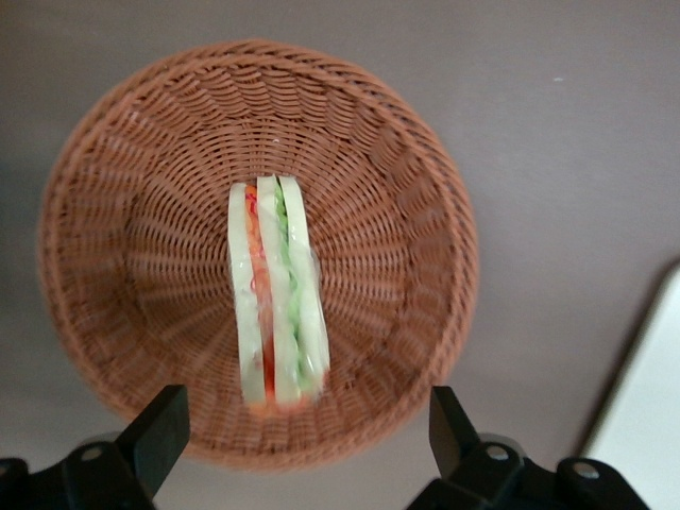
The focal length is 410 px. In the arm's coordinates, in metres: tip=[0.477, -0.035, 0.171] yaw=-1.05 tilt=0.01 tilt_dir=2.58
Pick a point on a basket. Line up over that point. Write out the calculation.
Basket: pixel (218, 116)
Going straight down, the gripper lands at: (322, 327)
Gap right in the picture: about -0.075 m
Gap up in the picture: about 0.132 m
Picture right, in the arm's axes = (cos(yaw), sin(yaw)) = (cos(-1.05), sin(-1.05)) = (0.498, -0.867)
Picture up, in the arm's axes = (-sin(yaw), cos(yaw)) = (0.867, 0.498)
Move = gap right * picture right + gap up * picture up = -0.075 * (0.498, -0.867) + 0.132 * (0.867, 0.498) = (0.077, 0.131) m
Target = tip + move = (0.477, -0.035) + (0.077, 0.131) = (0.554, 0.096) m
Length of the move = sqrt(0.077^2 + 0.131^2) = 0.152 m
Lined up to begin with (within 0.02 m)? 0.152 >= 0.02, so no
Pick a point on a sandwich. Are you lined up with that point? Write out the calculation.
Sandwich: pixel (284, 358)
Going straight down, the gripper lands at: (322, 327)
Gap right in the picture: about -0.020 m
Gap up in the picture: about -0.014 m
Picture right, in the arm's axes = (cos(yaw), sin(yaw)) = (cos(-1.05), sin(-1.05)) = (0.498, -0.867)
Picture up, in the arm's axes = (-sin(yaw), cos(yaw)) = (0.867, 0.498)
Move = gap right * picture right + gap up * picture up = -0.020 * (0.498, -0.867) + (-0.014) * (0.867, 0.498) = (-0.022, 0.010) m
Target = tip + move = (0.477, -0.035) + (-0.022, 0.010) = (0.455, -0.025) m
Length of the move = sqrt((-0.022)^2 + 0.010^2) = 0.024 m
Lined up (within 0.02 m)? 0.024 >= 0.02, so no
